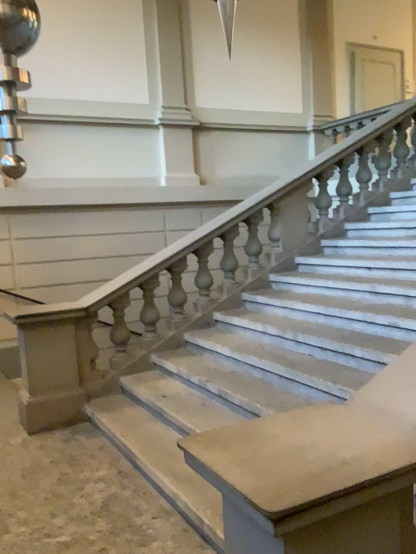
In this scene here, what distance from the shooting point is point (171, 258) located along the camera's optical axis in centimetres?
490

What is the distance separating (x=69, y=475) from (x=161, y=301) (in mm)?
1848

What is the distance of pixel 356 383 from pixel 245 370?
96cm

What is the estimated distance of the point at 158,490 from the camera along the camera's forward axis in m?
3.18

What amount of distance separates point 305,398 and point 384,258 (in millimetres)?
1809

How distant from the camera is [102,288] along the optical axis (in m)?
4.71

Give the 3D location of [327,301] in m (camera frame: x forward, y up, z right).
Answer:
(4.39, -0.20, 0.97)

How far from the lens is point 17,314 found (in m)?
4.42

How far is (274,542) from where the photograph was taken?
138cm

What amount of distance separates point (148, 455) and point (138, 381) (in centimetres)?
129

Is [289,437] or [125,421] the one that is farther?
[125,421]

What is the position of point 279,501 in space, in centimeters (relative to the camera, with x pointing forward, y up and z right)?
(121, -50, 16)

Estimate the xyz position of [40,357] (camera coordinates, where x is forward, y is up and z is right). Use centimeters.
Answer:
(442, -65, -134)

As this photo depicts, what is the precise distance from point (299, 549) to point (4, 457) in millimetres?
3117

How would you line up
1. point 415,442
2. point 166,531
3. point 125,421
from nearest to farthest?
point 415,442
point 166,531
point 125,421

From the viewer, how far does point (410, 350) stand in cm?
191

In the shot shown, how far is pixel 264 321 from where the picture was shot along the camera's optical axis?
14.8ft

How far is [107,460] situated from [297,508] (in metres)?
2.75

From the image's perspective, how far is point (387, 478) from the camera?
136 cm

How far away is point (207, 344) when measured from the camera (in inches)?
184

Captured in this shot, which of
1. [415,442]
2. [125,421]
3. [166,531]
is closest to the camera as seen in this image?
[415,442]

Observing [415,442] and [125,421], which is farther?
[125,421]
